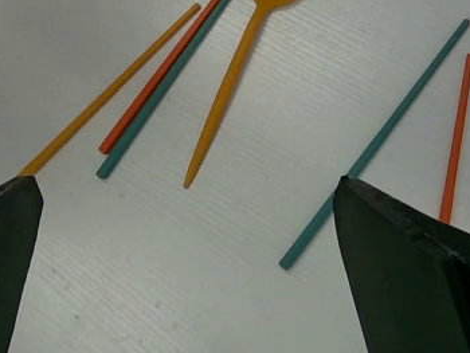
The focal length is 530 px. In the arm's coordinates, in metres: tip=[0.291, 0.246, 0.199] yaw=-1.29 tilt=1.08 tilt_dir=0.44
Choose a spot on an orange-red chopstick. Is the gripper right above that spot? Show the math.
Orange-red chopstick: pixel (455, 137)
Where the gripper would land: (276, 206)
Gap right in the image ≈ 0.106 m
Gap up in the image ≈ 0.039 m
Image right, in the arm's axes = (cos(yaw), sin(yaw)) = (cos(-1.29), sin(-1.29)) = (0.277, -0.961)
Image up, in the arm's axes = (-sin(yaw), cos(yaw)) = (0.961, 0.277)
Move = gap right × image right + gap up × image up = 0.106 × (0.277, -0.961) + 0.039 × (0.961, 0.277) = (0.067, -0.091) m
Goal = tip + move = (0.291, 0.246) + (0.067, -0.091) = (0.358, 0.155) m
Length of the move = √(0.067² + (-0.091)²) = 0.113 m
Lined up (within 0.02 m)? 0.113 ≥ 0.02, so no
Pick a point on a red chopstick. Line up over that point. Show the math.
Red chopstick: pixel (179, 48)
Where the gripper would land: (276, 206)
Gap right in the image ≈ -0.063 m
Gap up in the image ≈ 0.109 m
Image right, in the arm's axes = (cos(yaw), sin(yaw)) = (cos(-1.29), sin(-1.29)) = (0.277, -0.961)
Image up, in the arm's axes = (-sin(yaw), cos(yaw)) = (0.961, 0.277)
Move = gap right × image right + gap up × image up = -0.063 × (0.277, -0.961) + 0.109 × (0.961, 0.277) = (0.087, 0.091) m
Goal = tip + move = (0.291, 0.246) + (0.087, 0.091) = (0.378, 0.337) m
Length of the move = √(0.087² + 0.091²) = 0.126 m
Lined up before moving (within 0.02 m)? 0.126 ≥ 0.02, so no
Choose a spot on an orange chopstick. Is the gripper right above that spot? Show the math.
Orange chopstick: pixel (113, 89)
Where the gripper would land: (276, 206)
Gap right in the image ≈ -0.113 m
Gap up in the image ≈ 0.084 m
Image right, in the arm's axes = (cos(yaw), sin(yaw)) = (cos(-1.29), sin(-1.29)) = (0.277, -0.961)
Image up, in the arm's axes = (-sin(yaw), cos(yaw)) = (0.961, 0.277)
Move = gap right × image right + gap up × image up = -0.113 × (0.277, -0.961) + 0.084 × (0.961, 0.277) = (0.049, 0.132) m
Goal = tip + move = (0.291, 0.246) + (0.049, 0.132) = (0.340, 0.378) m
Length of the move = √(0.049² + 0.132²) = 0.141 m
Lined up (within 0.02 m)? 0.141 ≥ 0.02, so no
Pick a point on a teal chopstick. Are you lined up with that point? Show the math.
Teal chopstick: pixel (376, 144)
Where the gripper would land: (276, 206)
Gap right in the image ≈ 0.062 m
Gap up in the image ≈ 0.037 m
Image right, in the arm's axes = (cos(yaw), sin(yaw)) = (cos(-1.29), sin(-1.29)) = (0.277, -0.961)
Image up, in the arm's axes = (-sin(yaw), cos(yaw)) = (0.961, 0.277)
Move = gap right × image right + gap up × image up = 0.062 × (0.277, -0.961) + 0.037 × (0.961, 0.277) = (0.053, -0.049) m
Goal = tip + move = (0.291, 0.246) + (0.053, -0.049) = (0.344, 0.197) m
Length of the move = √(0.053² + (-0.049)²) = 0.072 m
Lined up (within 0.02 m)? 0.072 ≥ 0.02, so no
